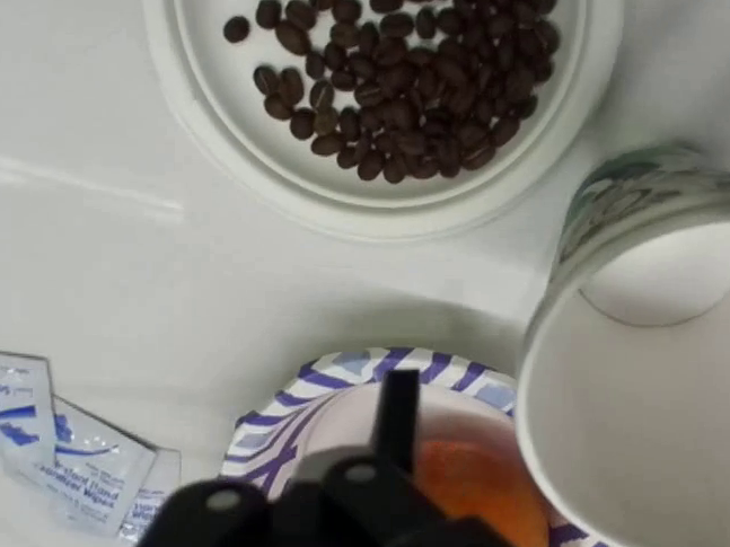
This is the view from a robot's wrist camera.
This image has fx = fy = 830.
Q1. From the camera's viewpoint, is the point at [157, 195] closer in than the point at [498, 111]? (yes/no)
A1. no

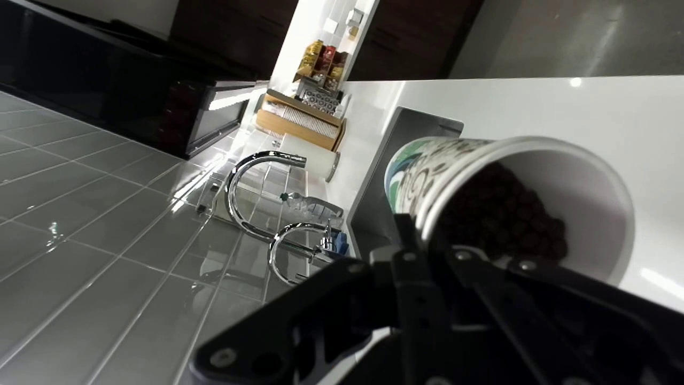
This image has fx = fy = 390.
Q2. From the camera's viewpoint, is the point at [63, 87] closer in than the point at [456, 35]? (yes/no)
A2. yes

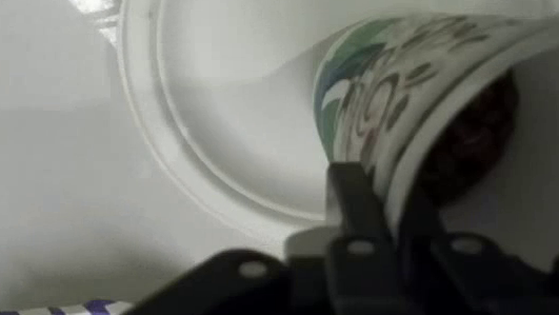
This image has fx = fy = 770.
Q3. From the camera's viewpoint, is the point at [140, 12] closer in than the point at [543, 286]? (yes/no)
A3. no

